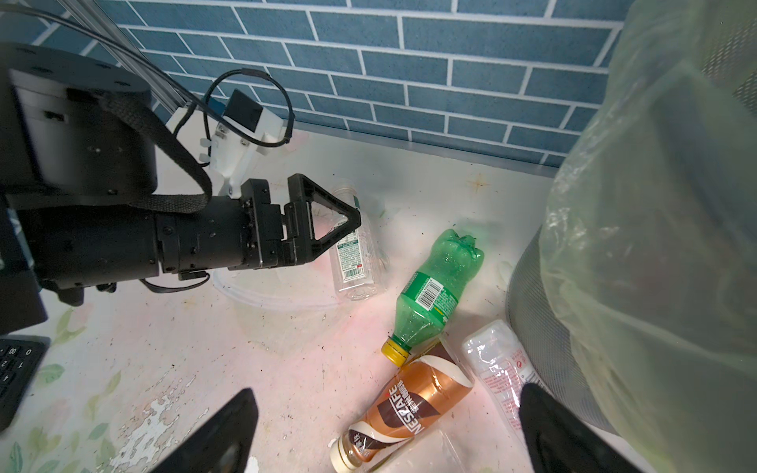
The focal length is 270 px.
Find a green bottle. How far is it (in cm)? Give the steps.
Pixel: (427, 301)
Edges: (391, 361), (468, 235)
Size in pixels = sqrt((468 - 391)**2 + (361 - 235)**2) = 148 px
Real size ~ 16.2 cm
Depth = focal length * real size / size in pixels = 270 * 16.2 / 148 = 29.6 cm
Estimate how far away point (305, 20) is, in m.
0.352
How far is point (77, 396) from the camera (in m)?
0.374
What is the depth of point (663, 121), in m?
0.081
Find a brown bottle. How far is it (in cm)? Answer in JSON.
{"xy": [429, 385], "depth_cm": 26.0}
